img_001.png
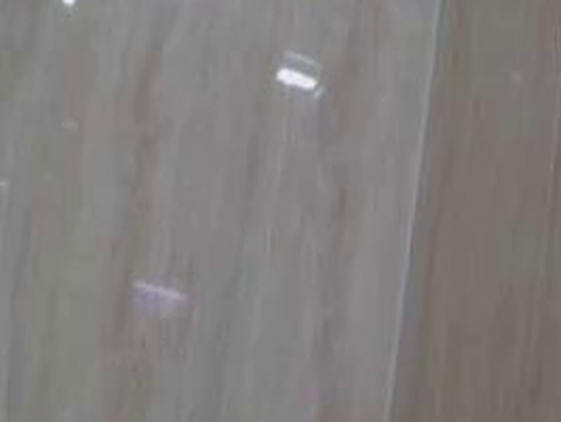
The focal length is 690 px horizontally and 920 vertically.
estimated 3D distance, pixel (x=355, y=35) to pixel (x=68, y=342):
38.4 cm
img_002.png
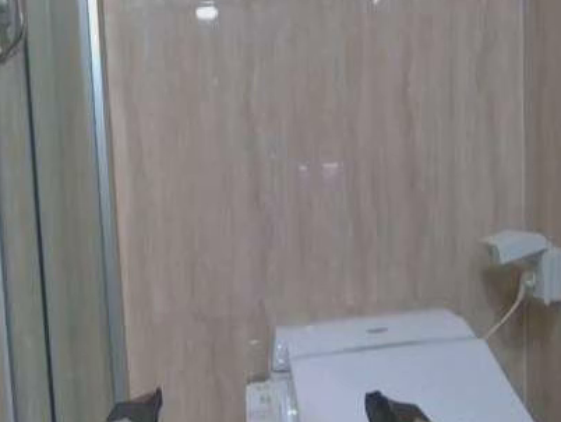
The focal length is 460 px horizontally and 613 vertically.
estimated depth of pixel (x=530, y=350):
115.6 cm
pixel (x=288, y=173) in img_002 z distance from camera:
110.2 cm
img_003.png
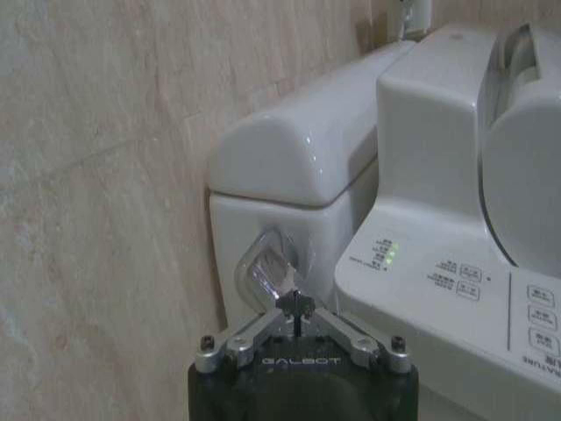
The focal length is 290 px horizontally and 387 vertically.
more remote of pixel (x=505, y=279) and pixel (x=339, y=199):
pixel (x=339, y=199)
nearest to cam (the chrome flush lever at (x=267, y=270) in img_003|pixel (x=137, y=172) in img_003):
the chrome flush lever at (x=267, y=270) in img_003
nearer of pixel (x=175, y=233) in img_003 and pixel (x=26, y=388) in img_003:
pixel (x=26, y=388) in img_003
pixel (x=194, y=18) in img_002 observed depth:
110.0 cm
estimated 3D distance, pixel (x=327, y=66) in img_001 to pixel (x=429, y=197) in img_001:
14.9 cm
